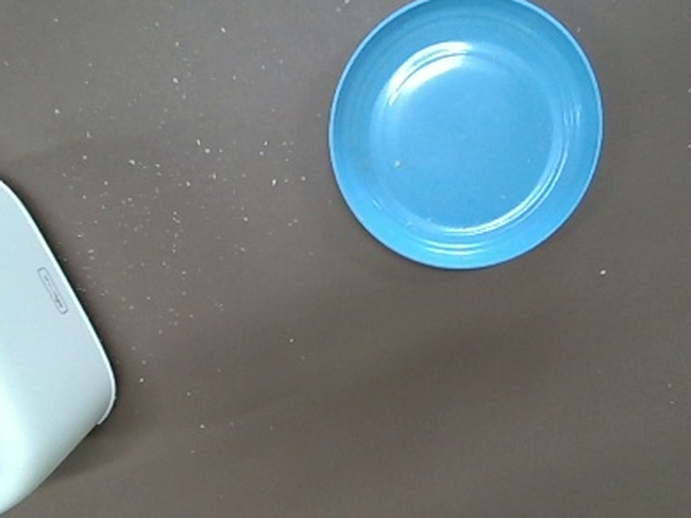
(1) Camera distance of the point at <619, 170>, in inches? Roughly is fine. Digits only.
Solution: 21
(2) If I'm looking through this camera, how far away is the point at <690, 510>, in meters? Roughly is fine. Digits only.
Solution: 0.58
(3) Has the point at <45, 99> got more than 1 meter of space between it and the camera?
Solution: no
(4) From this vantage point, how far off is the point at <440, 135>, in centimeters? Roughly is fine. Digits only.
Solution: 52
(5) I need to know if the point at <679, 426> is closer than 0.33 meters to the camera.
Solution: no
